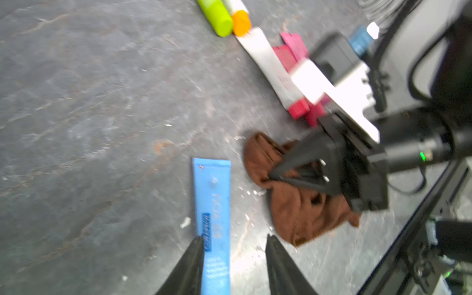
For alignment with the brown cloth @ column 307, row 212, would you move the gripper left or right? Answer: right
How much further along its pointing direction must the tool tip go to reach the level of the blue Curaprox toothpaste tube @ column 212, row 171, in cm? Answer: approximately 9.7 centimetres
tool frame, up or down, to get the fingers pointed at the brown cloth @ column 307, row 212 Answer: down
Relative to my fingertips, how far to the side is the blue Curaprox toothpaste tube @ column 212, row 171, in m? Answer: left 0.026 metres
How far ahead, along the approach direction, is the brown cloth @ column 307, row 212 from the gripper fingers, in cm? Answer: approximately 8.5 centimetres
